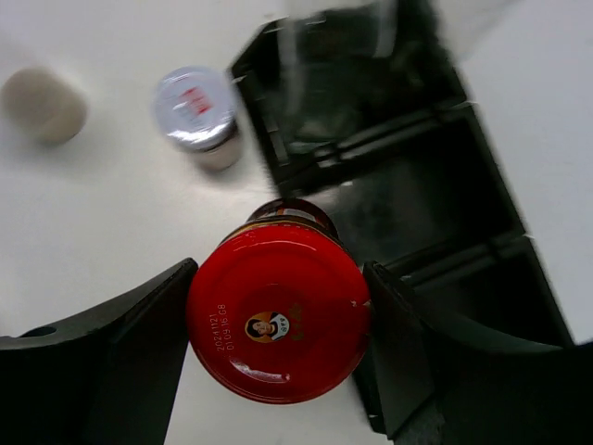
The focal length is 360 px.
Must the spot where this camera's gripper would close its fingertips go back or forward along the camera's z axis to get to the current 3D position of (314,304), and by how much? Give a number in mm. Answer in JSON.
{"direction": "back", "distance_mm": 35}

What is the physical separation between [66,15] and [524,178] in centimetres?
50.0

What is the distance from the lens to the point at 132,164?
1.178 ft

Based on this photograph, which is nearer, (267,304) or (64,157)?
(267,304)

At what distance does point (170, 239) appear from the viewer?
35.7 cm

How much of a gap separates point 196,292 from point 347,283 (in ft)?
0.158

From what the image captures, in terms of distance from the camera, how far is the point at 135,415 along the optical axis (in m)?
0.092

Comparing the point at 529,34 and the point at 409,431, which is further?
the point at 529,34

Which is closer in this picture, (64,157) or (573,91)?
(64,157)

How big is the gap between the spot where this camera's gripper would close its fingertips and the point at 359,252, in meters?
0.227

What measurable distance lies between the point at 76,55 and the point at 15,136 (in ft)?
0.333

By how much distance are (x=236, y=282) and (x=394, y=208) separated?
283 mm

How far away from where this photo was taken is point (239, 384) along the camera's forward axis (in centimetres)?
12.0

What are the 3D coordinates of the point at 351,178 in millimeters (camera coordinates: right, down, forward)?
(55, -50, 367)

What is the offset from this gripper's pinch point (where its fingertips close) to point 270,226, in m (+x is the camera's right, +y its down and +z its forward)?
(-0.002, -0.017, -0.036)

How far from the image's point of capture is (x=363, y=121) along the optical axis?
0.308 meters

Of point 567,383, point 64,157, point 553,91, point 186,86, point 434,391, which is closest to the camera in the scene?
point 567,383

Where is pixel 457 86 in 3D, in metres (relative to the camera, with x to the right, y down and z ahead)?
(0.133, -0.117, 0.298)

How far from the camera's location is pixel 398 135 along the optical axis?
29.5 centimetres

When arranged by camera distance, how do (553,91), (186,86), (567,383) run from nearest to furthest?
1. (567,383)
2. (186,86)
3. (553,91)

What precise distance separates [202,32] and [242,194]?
0.171 meters

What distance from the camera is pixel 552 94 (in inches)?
15.11

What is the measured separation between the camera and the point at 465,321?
0.087 m

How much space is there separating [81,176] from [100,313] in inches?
12.70

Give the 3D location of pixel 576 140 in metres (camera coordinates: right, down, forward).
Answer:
(0.299, -0.093, 0.382)

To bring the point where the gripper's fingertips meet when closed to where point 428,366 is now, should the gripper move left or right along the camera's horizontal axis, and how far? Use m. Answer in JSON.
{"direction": "right", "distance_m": 0.035}

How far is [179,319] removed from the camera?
12.4 centimetres
